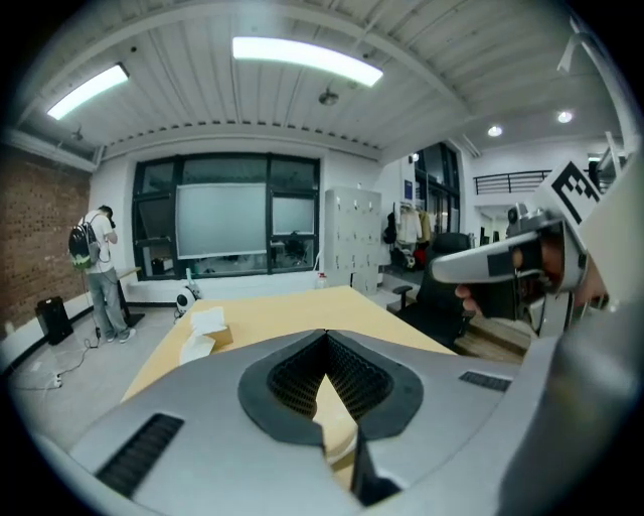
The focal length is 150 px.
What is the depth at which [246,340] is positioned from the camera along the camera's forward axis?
48.7 centimetres

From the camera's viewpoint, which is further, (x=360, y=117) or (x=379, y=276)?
(x=379, y=276)

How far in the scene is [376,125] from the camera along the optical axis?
1922 millimetres

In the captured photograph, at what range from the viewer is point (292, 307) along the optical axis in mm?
763

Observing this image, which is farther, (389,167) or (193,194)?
(389,167)

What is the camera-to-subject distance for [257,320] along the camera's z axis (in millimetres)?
620

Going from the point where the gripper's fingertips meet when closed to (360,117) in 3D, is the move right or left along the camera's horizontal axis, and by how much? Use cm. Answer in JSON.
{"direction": "right", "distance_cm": 52.5}

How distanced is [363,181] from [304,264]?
2.030 metres

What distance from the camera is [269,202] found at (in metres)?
2.484

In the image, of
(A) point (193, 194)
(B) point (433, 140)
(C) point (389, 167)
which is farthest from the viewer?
(C) point (389, 167)

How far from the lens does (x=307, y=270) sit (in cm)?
304.3

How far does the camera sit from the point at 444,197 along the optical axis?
14.409 ft

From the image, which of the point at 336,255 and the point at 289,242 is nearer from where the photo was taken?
the point at 336,255

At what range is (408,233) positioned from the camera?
118.34 inches

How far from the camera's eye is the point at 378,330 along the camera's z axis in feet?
1.871

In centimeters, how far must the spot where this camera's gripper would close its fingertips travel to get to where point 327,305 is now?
71.5

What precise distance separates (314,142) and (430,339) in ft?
9.579

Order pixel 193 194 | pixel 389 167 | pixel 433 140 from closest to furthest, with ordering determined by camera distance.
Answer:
pixel 433 140
pixel 193 194
pixel 389 167

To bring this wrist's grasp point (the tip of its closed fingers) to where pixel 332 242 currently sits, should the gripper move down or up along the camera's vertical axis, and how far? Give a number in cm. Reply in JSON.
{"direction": "up", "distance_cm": 27.1}

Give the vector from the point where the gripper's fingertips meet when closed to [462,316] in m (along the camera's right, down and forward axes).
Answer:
(1.144, 0.453, 0.859)

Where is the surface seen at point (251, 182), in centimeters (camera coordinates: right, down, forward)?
(-129.9, -129.8, 236.4)

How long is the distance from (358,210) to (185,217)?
2.923 meters

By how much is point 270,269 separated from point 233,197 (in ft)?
4.725

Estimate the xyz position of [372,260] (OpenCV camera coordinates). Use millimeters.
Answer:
(819, 65, 2540)

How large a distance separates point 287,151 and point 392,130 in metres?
1.860

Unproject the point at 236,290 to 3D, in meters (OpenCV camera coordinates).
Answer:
(-1.524, 0.589, 2.384)

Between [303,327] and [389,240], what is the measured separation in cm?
275.9
